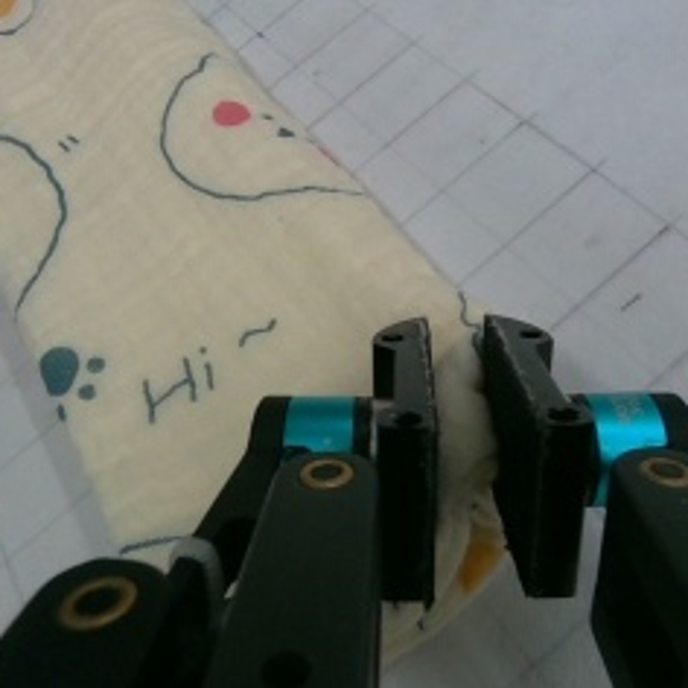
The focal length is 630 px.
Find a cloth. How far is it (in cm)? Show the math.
Position in the image: (208, 269)
Edge pixels: (40, 374), (380, 211)
Size in the image = √((380 - 40)² + (374 - 211)²) = 377 px
True size ≈ 7.3 cm
Distance = focal length · true size / size in the image = 630 · 7.3 / 377 = 12.2 cm
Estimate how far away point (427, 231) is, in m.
0.133
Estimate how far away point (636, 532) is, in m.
0.061
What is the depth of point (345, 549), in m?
0.057
